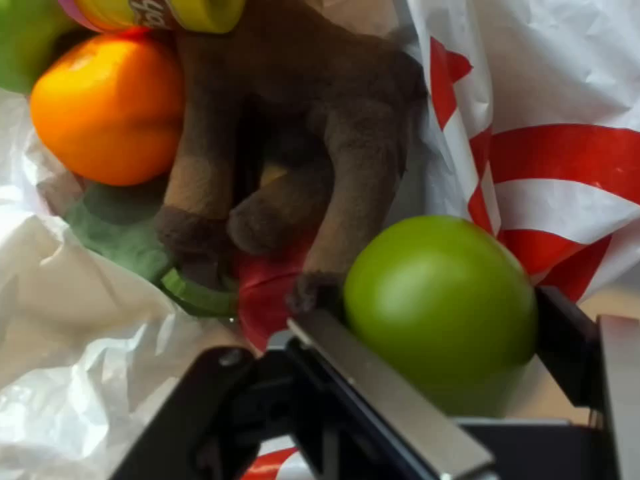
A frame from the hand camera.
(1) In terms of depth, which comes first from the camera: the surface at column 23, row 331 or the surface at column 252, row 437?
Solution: surface at column 252, row 437
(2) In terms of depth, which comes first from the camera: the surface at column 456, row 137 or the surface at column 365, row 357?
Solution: surface at column 365, row 357
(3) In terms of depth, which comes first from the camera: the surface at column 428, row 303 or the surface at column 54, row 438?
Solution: surface at column 428, row 303
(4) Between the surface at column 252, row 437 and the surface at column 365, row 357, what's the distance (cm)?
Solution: 3.3
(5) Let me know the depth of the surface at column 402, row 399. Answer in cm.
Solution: 8.9
